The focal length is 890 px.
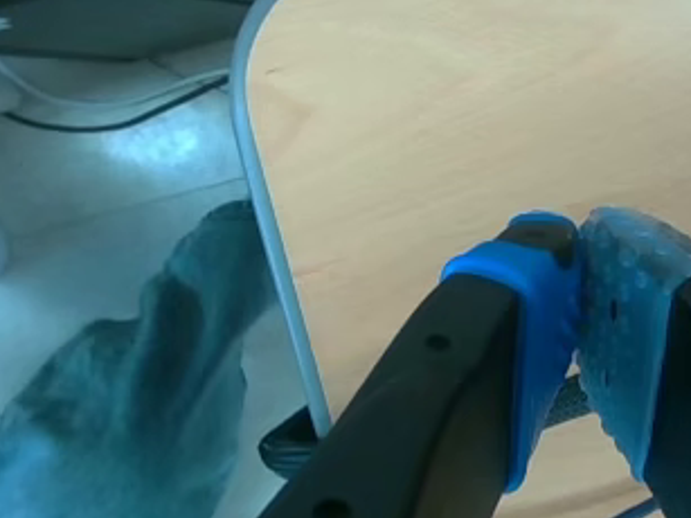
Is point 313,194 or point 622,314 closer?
point 622,314

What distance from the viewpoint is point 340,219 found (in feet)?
1.097

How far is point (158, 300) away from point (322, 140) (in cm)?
57.6

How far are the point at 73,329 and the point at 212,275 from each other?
1.213 feet

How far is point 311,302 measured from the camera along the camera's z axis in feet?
1.124

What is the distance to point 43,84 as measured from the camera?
3.752ft

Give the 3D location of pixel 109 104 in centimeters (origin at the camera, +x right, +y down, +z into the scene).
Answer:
(-28.4, -19.0, 113.6)

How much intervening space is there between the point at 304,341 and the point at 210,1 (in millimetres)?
451

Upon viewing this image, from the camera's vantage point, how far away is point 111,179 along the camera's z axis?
3.786 feet

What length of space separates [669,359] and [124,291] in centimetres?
112.0

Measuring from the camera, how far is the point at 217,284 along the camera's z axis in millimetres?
890

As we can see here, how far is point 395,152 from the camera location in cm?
32.6

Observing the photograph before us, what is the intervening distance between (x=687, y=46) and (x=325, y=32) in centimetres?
13.1

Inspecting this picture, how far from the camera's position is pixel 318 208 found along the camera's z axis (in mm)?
336

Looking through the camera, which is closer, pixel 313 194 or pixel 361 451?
pixel 361 451

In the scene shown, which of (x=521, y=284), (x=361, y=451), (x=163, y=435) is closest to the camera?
(x=361, y=451)

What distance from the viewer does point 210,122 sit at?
3.666 feet

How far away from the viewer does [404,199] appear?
12.92 inches

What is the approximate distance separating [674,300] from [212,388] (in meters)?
0.662

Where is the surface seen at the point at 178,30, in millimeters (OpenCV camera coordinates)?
(-161, -225, 897)

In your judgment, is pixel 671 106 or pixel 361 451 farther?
pixel 671 106

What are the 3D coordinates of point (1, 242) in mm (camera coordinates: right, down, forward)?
(-425, -23, 1194)

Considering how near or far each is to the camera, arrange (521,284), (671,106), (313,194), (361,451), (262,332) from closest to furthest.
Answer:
(361,451) < (521,284) < (671,106) < (313,194) < (262,332)
